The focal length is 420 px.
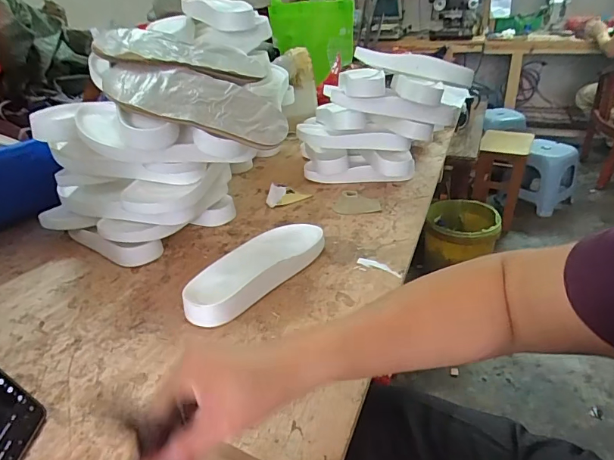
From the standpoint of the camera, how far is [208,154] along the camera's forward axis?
1.894 ft

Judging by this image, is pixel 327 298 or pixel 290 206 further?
pixel 290 206

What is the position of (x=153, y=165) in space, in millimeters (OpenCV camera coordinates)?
(-215, -91, 590)

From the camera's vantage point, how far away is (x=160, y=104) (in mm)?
545

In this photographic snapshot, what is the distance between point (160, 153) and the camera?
0.569 m

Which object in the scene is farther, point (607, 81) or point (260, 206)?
point (607, 81)

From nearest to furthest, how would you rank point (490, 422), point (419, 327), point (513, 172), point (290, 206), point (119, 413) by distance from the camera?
point (419, 327) < point (119, 413) < point (490, 422) < point (290, 206) < point (513, 172)

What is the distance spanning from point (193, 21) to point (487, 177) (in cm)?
165.7

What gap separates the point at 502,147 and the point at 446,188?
45.7 centimetres

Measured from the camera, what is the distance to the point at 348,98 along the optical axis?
78.8 centimetres

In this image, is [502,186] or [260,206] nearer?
[260,206]

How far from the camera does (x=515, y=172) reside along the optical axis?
2.107 meters

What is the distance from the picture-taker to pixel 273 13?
152.3 cm

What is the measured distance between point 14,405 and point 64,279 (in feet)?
0.872

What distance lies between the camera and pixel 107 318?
54.9 centimetres

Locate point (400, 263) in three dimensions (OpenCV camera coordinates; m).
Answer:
(0.139, 0.050, 0.626)

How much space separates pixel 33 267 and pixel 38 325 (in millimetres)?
156

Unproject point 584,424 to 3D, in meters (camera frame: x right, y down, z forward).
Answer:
(0.770, 0.540, 1.169)

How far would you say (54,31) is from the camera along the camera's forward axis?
0.916m

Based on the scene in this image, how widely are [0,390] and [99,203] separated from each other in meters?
0.342

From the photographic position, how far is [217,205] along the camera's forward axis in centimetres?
77.4

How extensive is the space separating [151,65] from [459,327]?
1.737 feet

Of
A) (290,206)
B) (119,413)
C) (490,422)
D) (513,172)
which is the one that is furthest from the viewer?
(513,172)
